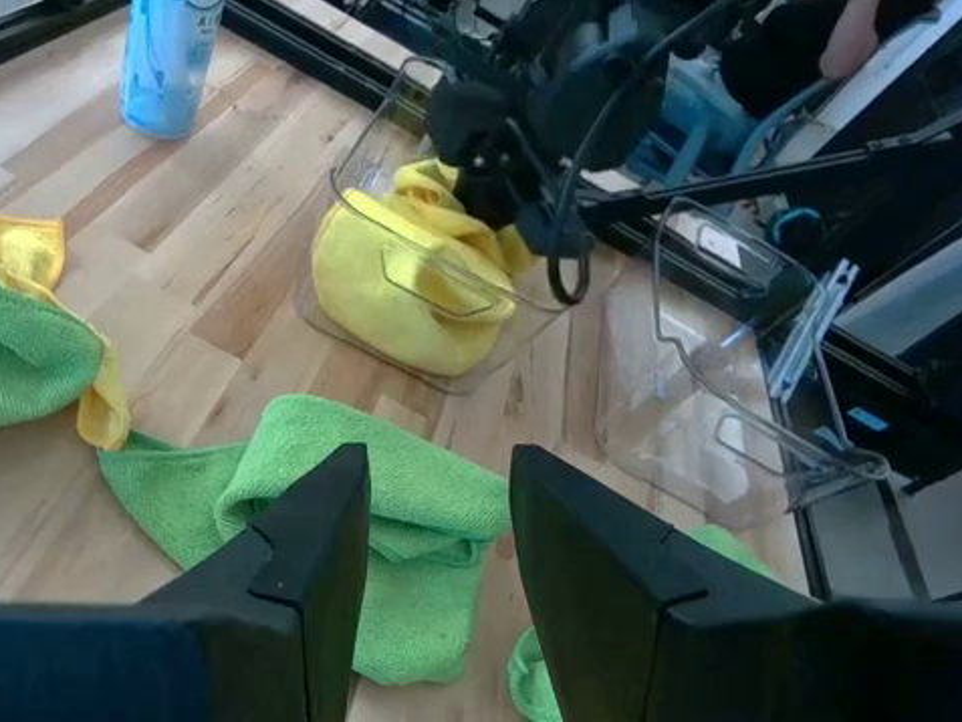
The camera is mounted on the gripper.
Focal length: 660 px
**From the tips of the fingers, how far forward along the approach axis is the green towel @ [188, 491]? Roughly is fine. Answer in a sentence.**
The fingertips would draw even with the green towel @ [188, 491] after a forward move of 197mm.

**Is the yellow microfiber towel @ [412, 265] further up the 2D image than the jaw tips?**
Yes.

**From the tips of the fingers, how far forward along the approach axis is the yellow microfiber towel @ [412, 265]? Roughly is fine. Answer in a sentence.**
The fingertips would draw even with the yellow microfiber towel @ [412, 265] after a forward move of 304mm.

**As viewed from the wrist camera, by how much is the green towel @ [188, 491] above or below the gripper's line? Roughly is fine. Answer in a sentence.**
To line the gripper up with the green towel @ [188, 491] in its own frame, it must move 120mm down.

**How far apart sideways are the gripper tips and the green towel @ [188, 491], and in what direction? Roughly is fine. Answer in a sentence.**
Taken left-right from the claw, the green towel @ [188, 491] is located 113mm left.

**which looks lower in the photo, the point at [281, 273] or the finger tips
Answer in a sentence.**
In the photo, the finger tips appear lower than the point at [281, 273].

